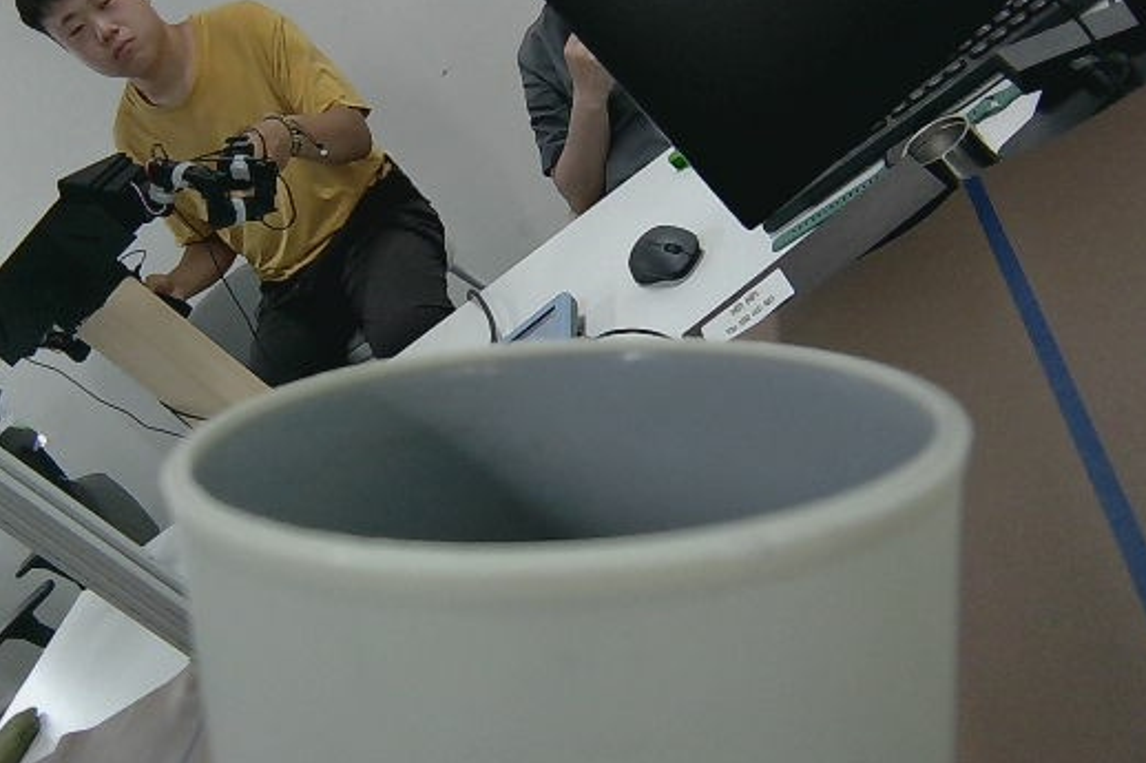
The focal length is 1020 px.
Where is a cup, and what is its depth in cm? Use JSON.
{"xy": [585, 607], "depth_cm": 8.4}
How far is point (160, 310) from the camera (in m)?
1.685
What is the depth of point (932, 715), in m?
0.101
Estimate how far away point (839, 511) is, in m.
0.090
